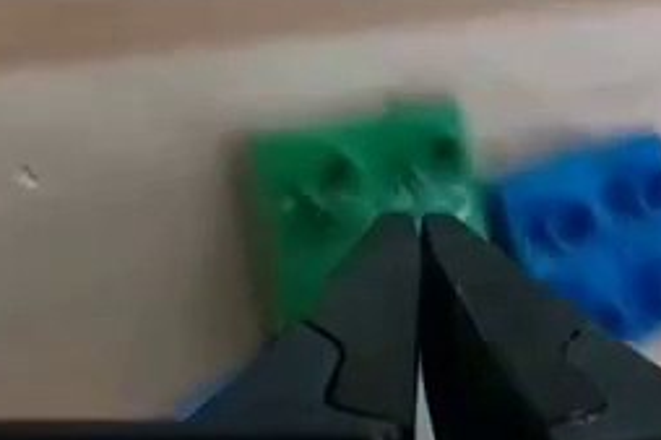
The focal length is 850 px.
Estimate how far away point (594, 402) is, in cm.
6.0
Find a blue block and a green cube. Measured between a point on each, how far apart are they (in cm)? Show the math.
Blue block: pixel (586, 209), depth ~ 13.5 cm
Green cube: pixel (344, 170), depth ~ 12.6 cm
Offset in the image plane ~ 3.9 cm
Depth offset = 13.5 - 12.6 = 0.9 cm
Total distance = sqrt(offset in the image plane**2 + depth offset**2) = sqrt(3.9**2 + 0.9**2) = 4.0 cm
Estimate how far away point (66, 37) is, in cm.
12.8
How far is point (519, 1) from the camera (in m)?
0.154
